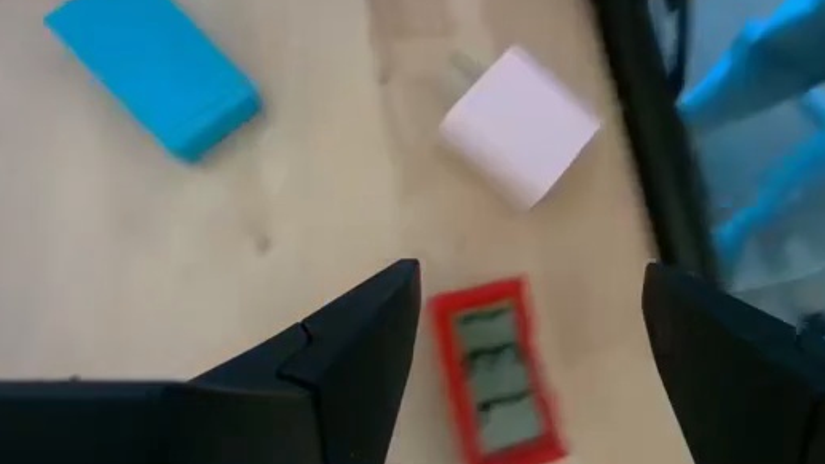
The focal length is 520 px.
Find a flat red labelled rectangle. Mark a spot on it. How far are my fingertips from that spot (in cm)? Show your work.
Where the fingertips would meet: at (529, 283), depth ≈ 11.0 cm
Flat red labelled rectangle: at (493, 378), depth ≈ 17.3 cm
Ahead = object depth - fingertip depth = 17.3 - 11.0 = 6.3 cm
Right of the fingertips ≈ -0.6 cm
Down from the fingertips ≈ 4.3 cm
Distance = sqrt(ahead^2 + right^2 + down^2) = sqrt(6.3^2 + (-0.6)^2 + 4.3^2) = 7.7 cm
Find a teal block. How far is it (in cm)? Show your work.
Pixel: (155, 58)
Opposite edges: (116, 98), (195, 22)
Size in pixels = sqrt((195 - 116)^2 + (98 - 22)^2) = 110 px
True size ≈ 3.5 cm
Depth = focal length * true size / size in pixels = 520 * 3.5 / 110 = 16.5 cm
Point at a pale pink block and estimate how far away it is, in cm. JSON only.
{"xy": [516, 125], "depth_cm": 17.9}
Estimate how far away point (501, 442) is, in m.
0.17
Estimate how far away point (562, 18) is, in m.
0.22
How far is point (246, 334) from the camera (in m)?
0.17
